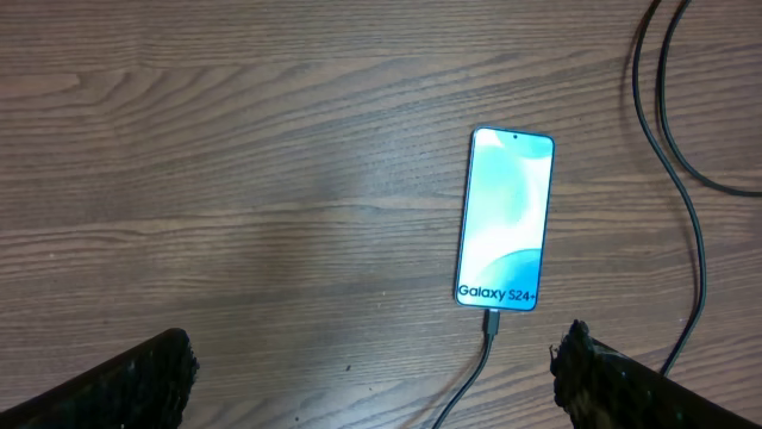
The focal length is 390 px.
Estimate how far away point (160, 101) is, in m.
0.319
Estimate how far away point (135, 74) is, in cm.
31.7
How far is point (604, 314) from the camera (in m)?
0.360
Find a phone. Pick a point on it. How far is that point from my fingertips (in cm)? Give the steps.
Where the fingertips would meet: pixel (378, 351), depth ~ 9.5 cm
Phone: pixel (512, 154), depth ~ 34.0 cm
Forward = object depth - fingertip depth = 34.0 - 9.5 = 24.5 cm
Right of the fingertips ~ 11.5 cm
Down from the fingertips ~ -8.7 cm
Distance = sqrt(forward**2 + right**2 + down**2) = sqrt(24.5**2 + 11.5**2 + (-8.7)**2) = 28.4 cm
